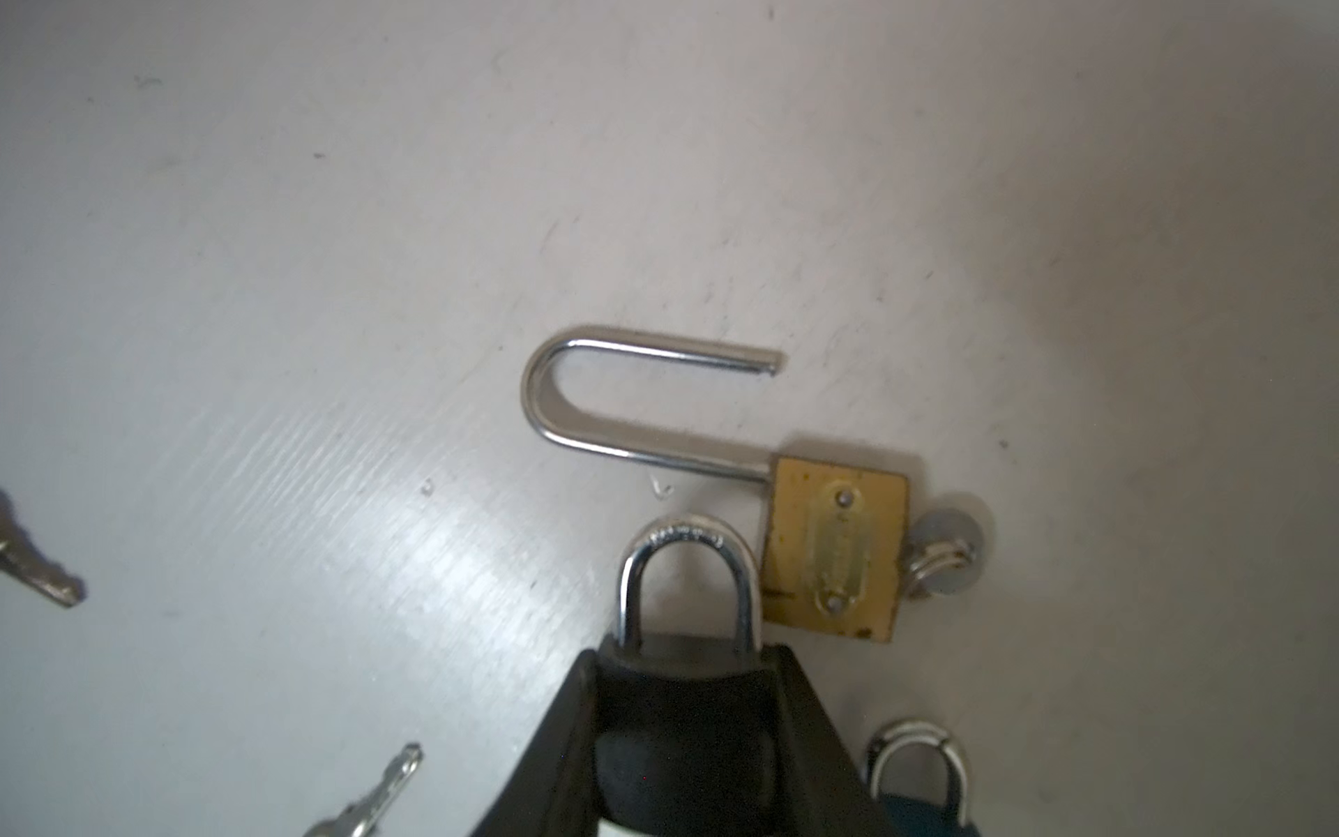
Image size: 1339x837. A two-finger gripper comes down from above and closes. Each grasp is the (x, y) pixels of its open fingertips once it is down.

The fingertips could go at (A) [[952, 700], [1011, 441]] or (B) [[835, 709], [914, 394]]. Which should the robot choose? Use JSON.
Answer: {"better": "B", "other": "slips"}

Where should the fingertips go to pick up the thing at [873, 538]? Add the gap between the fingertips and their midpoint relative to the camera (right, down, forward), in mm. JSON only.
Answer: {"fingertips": [[858, 679], [873, 404]], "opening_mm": 52, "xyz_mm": [36, 26, 95]}

